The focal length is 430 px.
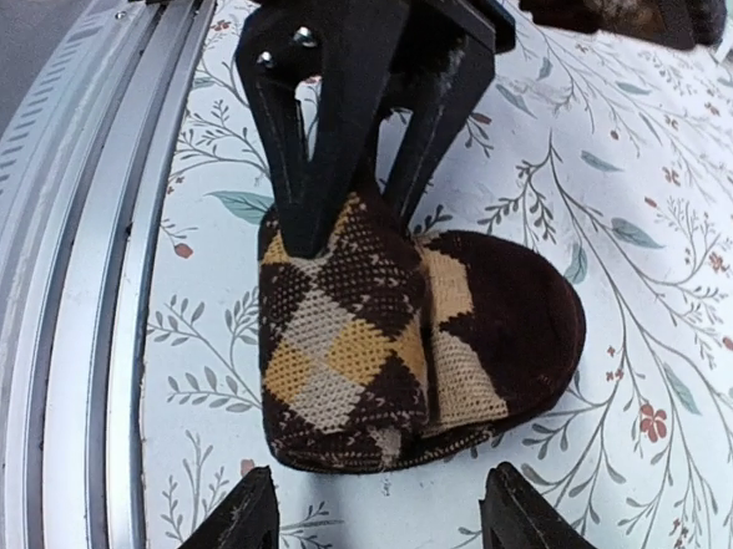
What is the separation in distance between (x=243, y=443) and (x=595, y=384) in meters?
0.12

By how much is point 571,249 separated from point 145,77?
24.8 cm

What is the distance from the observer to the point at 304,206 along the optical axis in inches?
4.47

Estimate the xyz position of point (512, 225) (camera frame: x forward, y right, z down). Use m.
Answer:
(0.170, 0.061, -0.020)

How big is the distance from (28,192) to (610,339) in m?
0.28

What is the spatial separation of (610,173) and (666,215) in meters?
0.04

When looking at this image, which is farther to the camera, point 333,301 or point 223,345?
point 223,345

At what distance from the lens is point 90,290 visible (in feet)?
0.48

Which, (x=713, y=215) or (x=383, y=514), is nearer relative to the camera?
(x=383, y=514)

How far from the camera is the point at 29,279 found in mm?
144

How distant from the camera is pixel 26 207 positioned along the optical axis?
162 millimetres

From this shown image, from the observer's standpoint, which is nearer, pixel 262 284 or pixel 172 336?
pixel 262 284

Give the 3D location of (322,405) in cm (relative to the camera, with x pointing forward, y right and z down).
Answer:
(8.8, -0.9, 2.8)

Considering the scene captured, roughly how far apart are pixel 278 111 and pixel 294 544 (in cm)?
13.5

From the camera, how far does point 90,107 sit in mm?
197

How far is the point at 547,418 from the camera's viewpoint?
5.18 inches

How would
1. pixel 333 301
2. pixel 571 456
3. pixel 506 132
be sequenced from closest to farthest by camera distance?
pixel 333 301 < pixel 571 456 < pixel 506 132

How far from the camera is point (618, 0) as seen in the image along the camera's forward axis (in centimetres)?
6.8

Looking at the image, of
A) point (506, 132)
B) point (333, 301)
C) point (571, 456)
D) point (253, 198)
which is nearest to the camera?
point (333, 301)

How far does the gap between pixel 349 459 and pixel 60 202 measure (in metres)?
0.18

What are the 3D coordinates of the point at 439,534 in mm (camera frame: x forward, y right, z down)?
(113, 22, 80)

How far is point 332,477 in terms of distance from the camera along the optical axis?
121 millimetres

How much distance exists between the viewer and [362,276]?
0.345 ft
